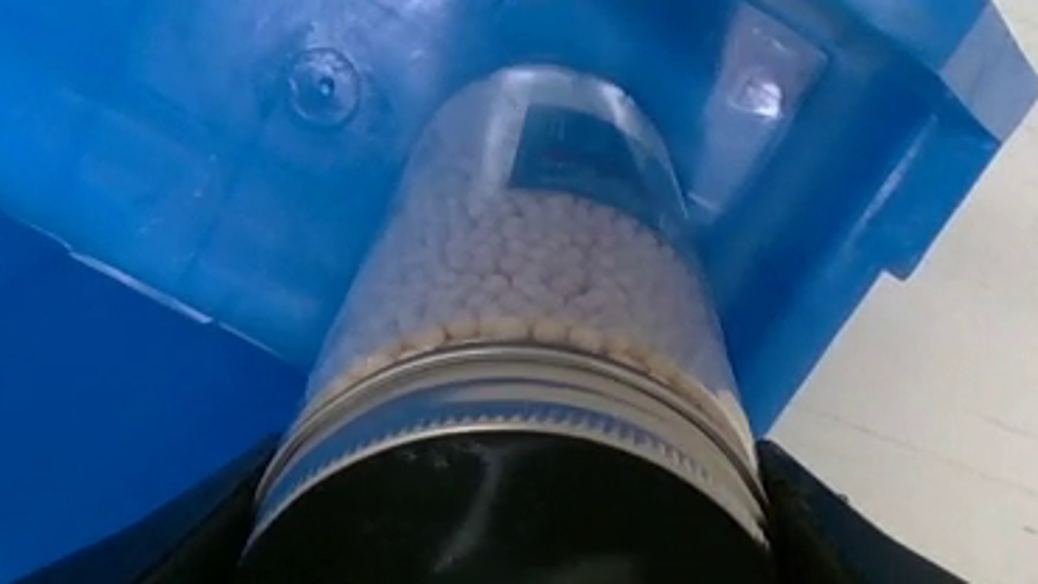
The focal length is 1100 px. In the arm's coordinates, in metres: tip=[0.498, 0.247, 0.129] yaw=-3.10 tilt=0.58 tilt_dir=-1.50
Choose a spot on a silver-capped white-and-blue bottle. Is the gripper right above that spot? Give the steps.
Silver-capped white-and-blue bottle: at (517, 279)
Where the gripper would land: (523, 458)
Error right in the image: about 0.000 m
Error up in the image: about 0.028 m
Image right, in the arm's axes = (cos(yaw), sin(yaw)) = (cos(-3.10), sin(-3.10)) = (-0.999, -0.042)
Image up, in the arm's axes = (-sin(yaw), cos(yaw)) = (0.042, -0.999)
Move = error right * image right + error up * image up = 0.000 * (-0.999, -0.042) + 0.028 * (0.042, -0.999) = (0.001, -0.028) m
Goal = tip + move = (0.498, 0.247) + (0.001, -0.028) = (0.499, 0.219) m
Length of the move = sqrt(0.001^2 + (-0.028)^2) = 0.028 m
Lined up (within 0.02 m)? 0.028 >= 0.02, so no
